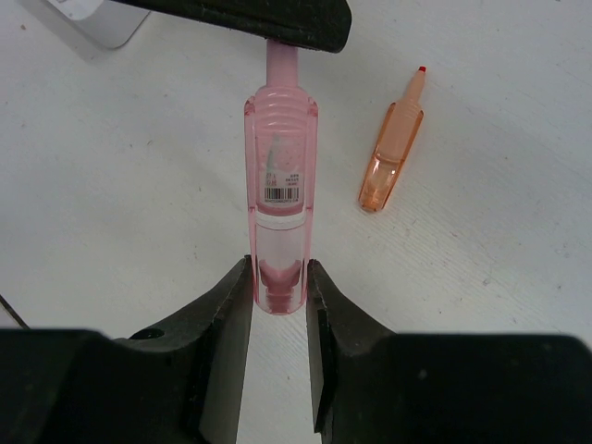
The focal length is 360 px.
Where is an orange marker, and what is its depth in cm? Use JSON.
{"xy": [403, 117], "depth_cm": 26.9}
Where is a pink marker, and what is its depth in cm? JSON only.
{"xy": [280, 113], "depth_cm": 12.5}
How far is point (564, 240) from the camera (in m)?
0.25
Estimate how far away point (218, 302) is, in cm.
9.7
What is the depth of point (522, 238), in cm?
25.6
